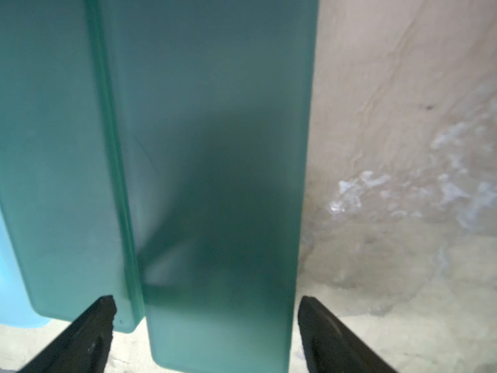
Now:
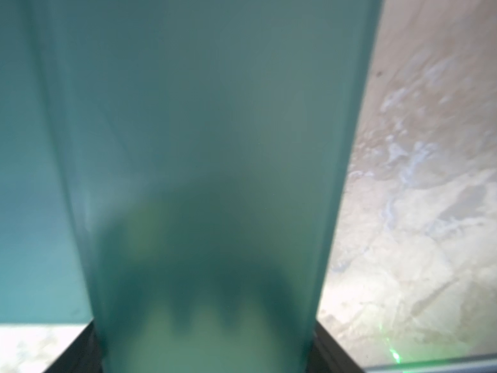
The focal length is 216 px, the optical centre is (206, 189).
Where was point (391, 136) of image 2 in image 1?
[445, 175]
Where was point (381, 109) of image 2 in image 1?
[432, 145]
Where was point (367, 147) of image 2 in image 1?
[413, 186]
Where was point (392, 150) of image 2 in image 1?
[446, 191]
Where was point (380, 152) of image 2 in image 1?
[431, 192]
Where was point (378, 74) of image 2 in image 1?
[429, 108]
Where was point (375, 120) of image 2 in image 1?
[424, 157]
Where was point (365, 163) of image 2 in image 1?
[411, 203]
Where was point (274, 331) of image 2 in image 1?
moved
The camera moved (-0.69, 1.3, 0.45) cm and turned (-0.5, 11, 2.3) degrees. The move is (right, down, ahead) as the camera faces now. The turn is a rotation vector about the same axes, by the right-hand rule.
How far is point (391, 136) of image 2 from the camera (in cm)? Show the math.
In image 1: (445, 175)
Lens distortion: small
With the camera's turn undone = (445, 175) rotated by (0.5, -11, -2.3) degrees = (368, 168)
Disparity in y = 168 - 136 = 32 px
Pixels from centre = 168 - 189 = -21 px
Depth = (focal length * move down - pixels from centre * move ahead) / disparity = (216 * 1.3 - (-21) * 0.45) / 32 = (280.8 - (-9.45)) / 32 = 290.25 / 32 = 9.1 cm
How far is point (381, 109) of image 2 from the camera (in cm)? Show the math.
In image 1: (432, 145)
Lens distortion: small, but non-square pixels can throw off triangulation
Depth ~ 9.5 cm
